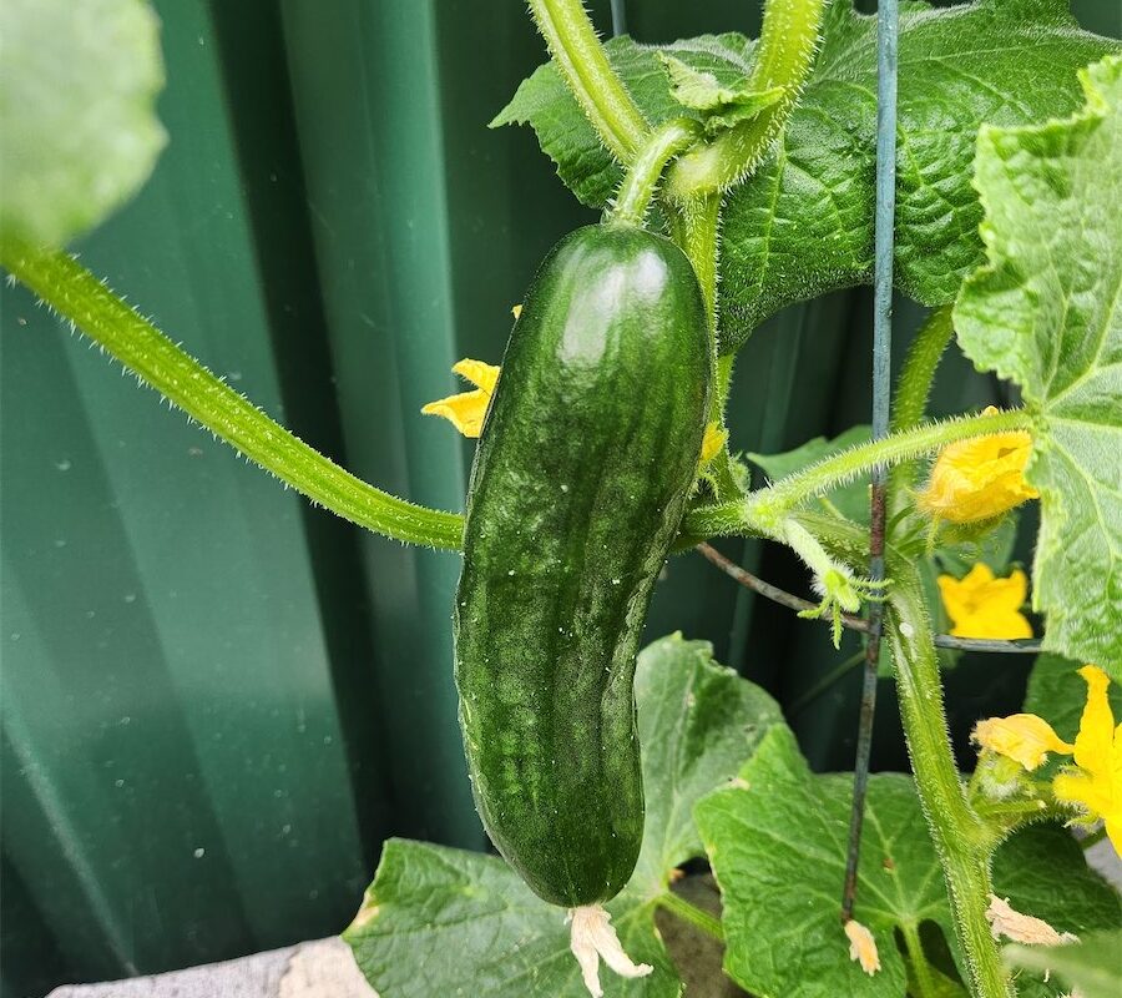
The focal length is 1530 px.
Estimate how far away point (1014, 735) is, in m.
0.406
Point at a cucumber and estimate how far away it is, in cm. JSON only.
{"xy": [575, 550], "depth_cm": 34.8}
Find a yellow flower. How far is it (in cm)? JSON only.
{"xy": [979, 478], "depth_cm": 37.9}
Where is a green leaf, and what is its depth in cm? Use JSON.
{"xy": [716, 95], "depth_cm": 34.7}
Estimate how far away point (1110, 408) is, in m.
0.349
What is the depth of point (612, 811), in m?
0.391
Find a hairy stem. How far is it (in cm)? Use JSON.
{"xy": [839, 472], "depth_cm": 36.9}
